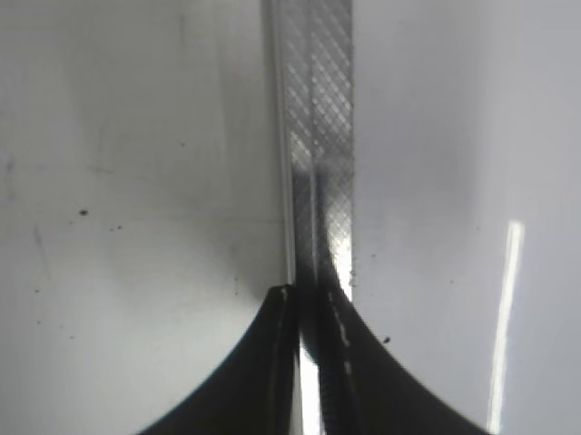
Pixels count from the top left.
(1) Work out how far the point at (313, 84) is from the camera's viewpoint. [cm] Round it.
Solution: Around 10 centimetres.
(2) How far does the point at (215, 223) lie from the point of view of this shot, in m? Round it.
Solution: Roughly 0.12 metres.
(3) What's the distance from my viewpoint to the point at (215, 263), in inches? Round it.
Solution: Around 5 inches.
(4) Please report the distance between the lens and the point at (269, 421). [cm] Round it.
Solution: 6 centimetres, roughly.
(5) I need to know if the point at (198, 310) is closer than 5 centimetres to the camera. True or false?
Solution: false
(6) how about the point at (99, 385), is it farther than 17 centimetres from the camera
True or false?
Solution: false
